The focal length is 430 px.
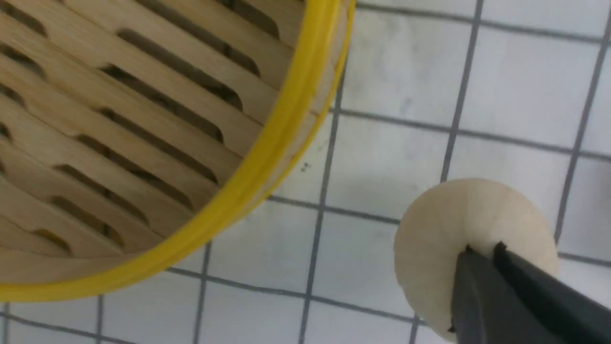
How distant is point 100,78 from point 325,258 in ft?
0.38

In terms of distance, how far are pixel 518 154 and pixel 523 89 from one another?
0.03 meters

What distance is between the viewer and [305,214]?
0.619 ft

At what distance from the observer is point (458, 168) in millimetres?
179

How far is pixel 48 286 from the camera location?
0.14 meters

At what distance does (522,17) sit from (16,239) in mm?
218

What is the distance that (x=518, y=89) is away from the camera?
0.17 metres

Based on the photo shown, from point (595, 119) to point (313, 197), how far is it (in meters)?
0.12

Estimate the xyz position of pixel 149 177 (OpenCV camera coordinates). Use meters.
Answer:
(-0.066, -0.001, 0.172)

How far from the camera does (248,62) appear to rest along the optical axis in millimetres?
159

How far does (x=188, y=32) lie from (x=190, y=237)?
79 millimetres

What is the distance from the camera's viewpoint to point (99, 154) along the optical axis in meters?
0.17

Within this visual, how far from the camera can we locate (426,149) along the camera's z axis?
179 mm

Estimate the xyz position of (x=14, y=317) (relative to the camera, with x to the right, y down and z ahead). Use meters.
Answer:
(-0.148, 0.068, 0.213)

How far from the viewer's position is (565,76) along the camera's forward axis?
6.66 inches

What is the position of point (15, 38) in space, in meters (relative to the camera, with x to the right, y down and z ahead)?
(-0.114, -0.054, 0.165)

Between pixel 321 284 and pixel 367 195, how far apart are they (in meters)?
0.04

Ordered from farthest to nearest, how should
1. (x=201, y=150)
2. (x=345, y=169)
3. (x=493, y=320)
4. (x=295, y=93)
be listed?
(x=345, y=169) > (x=201, y=150) > (x=295, y=93) > (x=493, y=320)

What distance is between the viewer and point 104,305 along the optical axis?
8.11 inches

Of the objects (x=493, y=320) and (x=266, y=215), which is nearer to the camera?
(x=493, y=320)

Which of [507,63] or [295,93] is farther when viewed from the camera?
[507,63]

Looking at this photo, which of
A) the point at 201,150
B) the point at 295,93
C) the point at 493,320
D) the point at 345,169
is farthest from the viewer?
the point at 345,169

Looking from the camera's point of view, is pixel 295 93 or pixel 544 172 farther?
pixel 544 172
